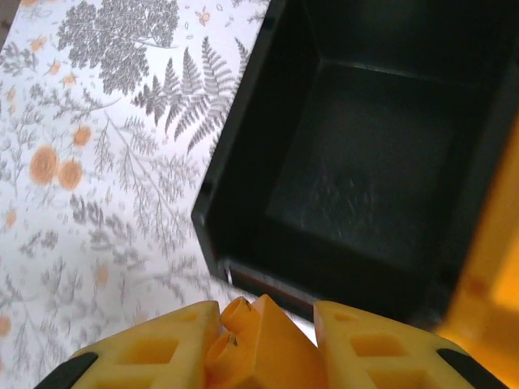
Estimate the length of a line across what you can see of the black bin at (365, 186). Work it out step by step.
Actual span ≈ 11.7 cm
Edges: (235, 98), (488, 186)
Span in pixels = √((488 − 235)² + (186 − 98)²) = 268 px
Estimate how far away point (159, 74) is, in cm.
28.2
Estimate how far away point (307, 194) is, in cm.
21.9
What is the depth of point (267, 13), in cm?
16.0
